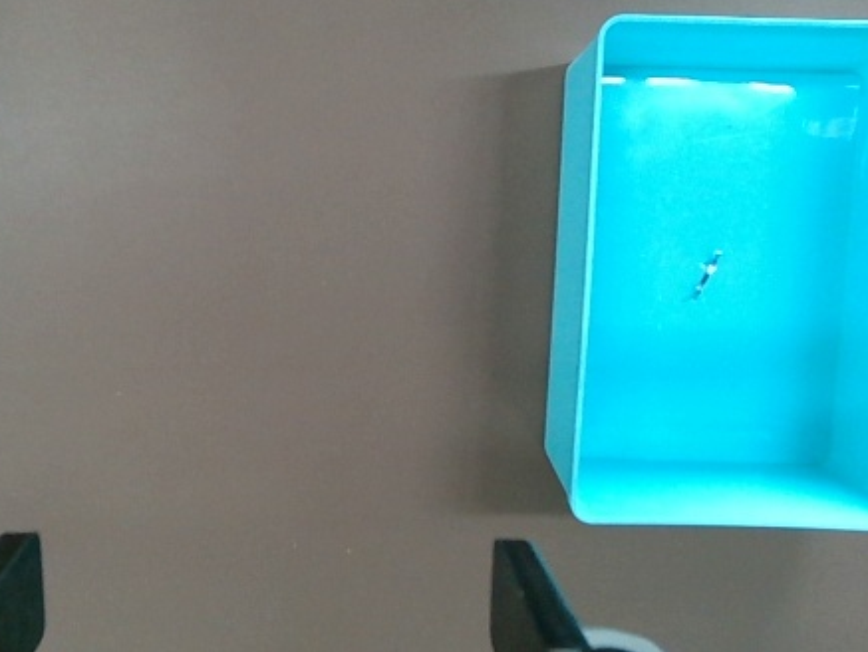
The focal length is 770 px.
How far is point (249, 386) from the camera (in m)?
0.595
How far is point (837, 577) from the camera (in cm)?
60.0
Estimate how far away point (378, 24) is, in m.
0.569
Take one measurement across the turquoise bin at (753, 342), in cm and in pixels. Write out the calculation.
Physical size: about 32.1 cm
Edges: (747, 525), (762, 20)
Size in pixels = sqrt((762 - 747)^2 + (525 - 20)^2) = 505 px
